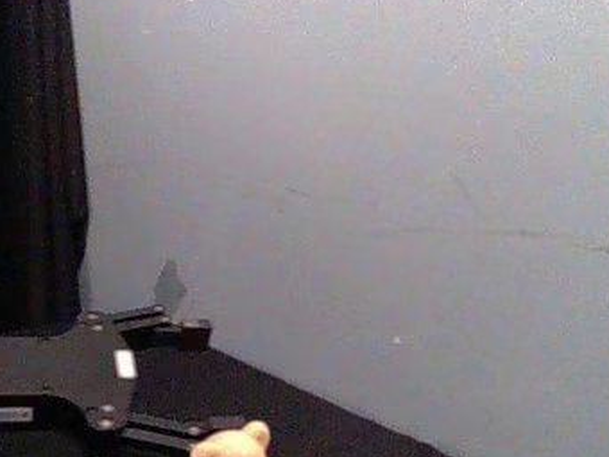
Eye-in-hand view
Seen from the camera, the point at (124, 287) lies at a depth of eighty-nine centimetres.
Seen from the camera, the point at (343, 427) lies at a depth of fifty-eight centimetres.
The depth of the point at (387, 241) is fifty-eight centimetres.
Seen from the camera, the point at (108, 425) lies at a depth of thirty-one centimetres.
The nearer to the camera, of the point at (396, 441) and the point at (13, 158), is the point at (396, 441).
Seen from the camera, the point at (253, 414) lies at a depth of sixty centimetres.
